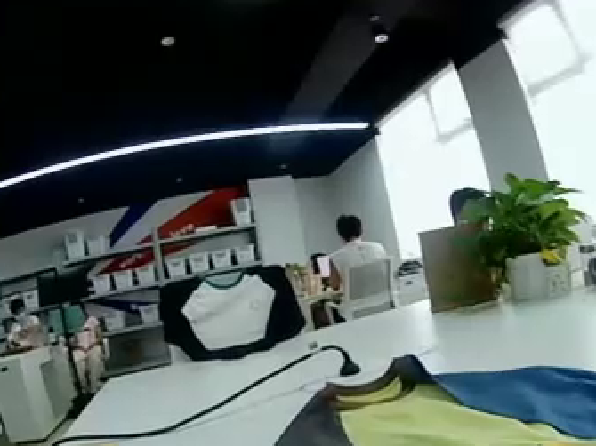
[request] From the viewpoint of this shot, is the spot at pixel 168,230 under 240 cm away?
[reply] no
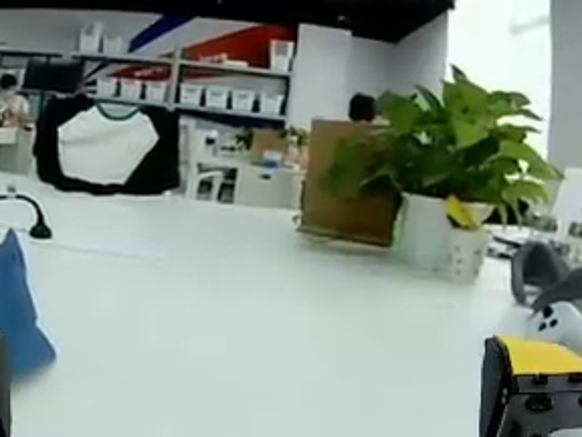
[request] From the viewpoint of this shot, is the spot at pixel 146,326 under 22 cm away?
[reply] no
